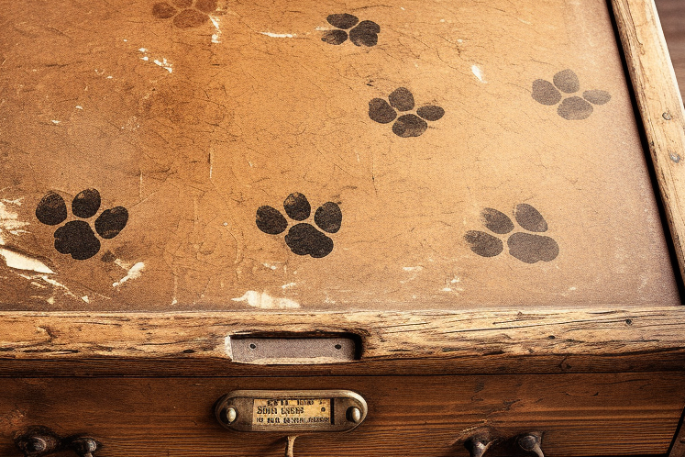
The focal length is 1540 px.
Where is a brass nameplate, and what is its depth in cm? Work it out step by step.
Pixel: (291, 410)
Opposite edges: (214, 410), (366, 410)
Size in the image = 366 - 214 = 152 px
Real size ≈ 9.5 cm
Distance = focal length · real size / size in the image = 1540 · 9.5 / 152 = 96.2 cm
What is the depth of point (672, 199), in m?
0.973
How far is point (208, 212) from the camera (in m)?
0.967
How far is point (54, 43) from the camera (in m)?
1.040
